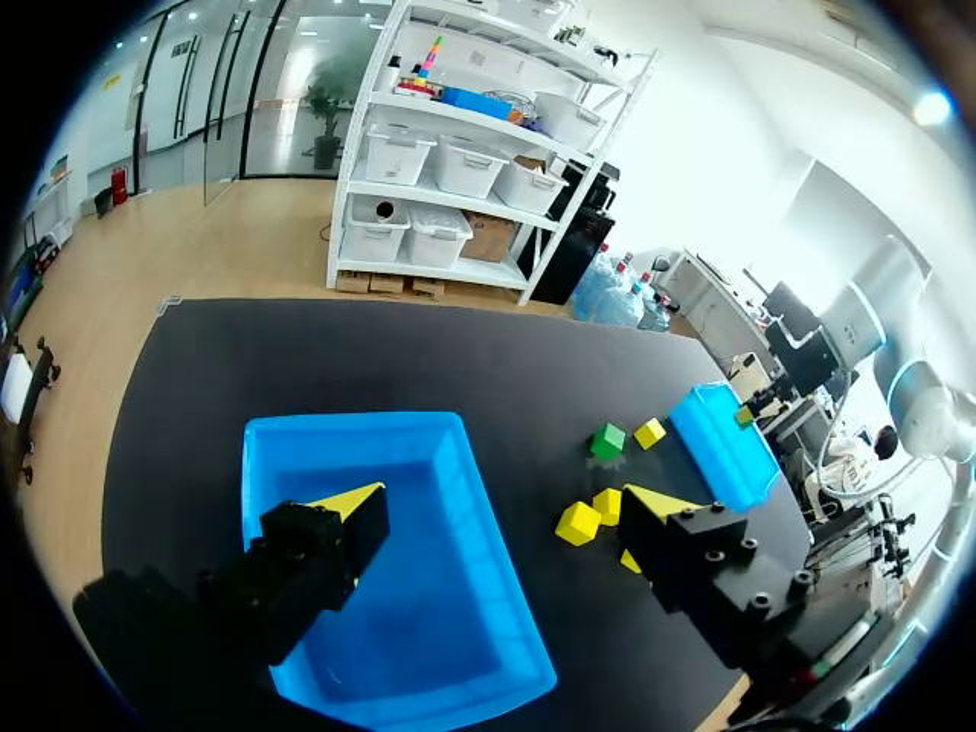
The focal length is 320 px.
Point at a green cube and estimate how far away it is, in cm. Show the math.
Location: (607, 441)
Opposite edges: (598, 458), (618, 427)
Span in pixels = √((618 - 598)² + (458 - 427)²) = 37 px
Real span ≈ 4.5 cm
Distance from the camera = focal length · real span / span in pixels = 320 · 4.5 / 37 = 38.9 cm
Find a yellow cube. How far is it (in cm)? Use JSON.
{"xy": [577, 526], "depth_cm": 27.0}
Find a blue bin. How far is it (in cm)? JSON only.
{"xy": [717, 404], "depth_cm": 54.1}
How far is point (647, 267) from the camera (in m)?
2.748
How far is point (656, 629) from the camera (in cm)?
23.9
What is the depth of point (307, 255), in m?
1.480
